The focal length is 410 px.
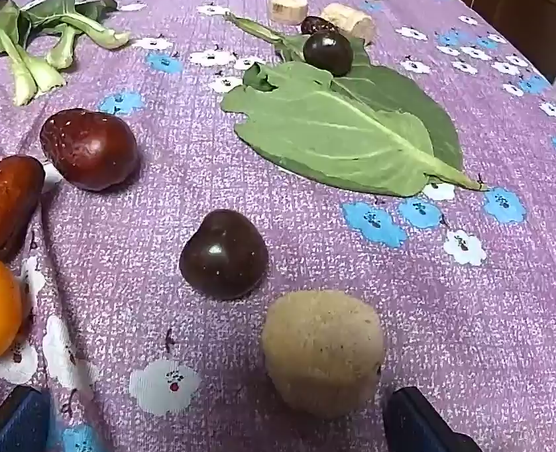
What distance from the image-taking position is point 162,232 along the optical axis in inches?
5.65

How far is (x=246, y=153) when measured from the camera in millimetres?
177

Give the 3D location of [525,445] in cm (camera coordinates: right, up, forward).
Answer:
(8.9, -7.0, 10.6)

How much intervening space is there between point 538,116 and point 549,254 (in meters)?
0.134

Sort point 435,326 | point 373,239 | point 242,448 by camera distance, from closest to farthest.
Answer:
point 242,448 < point 435,326 < point 373,239

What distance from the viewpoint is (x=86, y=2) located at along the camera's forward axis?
0.274m

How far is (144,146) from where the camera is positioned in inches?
6.79

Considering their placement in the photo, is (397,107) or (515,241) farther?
(397,107)

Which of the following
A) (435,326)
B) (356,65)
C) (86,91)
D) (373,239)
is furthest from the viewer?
(356,65)

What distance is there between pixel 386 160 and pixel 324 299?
0.297 feet

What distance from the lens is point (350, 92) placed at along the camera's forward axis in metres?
0.215

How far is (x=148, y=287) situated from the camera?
0.421 feet

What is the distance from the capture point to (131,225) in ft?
0.474

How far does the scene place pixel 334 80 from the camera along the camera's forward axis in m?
0.219

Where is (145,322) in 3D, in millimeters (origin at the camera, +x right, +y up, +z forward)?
(-41, -30, 120)

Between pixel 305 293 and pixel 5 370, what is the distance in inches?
3.81

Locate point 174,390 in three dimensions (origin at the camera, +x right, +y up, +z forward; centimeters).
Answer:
(-2.9, -4.7, 10.8)

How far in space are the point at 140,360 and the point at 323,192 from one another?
0.097 m

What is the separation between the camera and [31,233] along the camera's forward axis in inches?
4.95

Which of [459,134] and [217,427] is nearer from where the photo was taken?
[217,427]

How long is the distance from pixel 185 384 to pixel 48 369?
41 mm

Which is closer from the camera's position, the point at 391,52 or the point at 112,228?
the point at 112,228

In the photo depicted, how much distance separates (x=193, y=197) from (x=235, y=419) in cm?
8.6
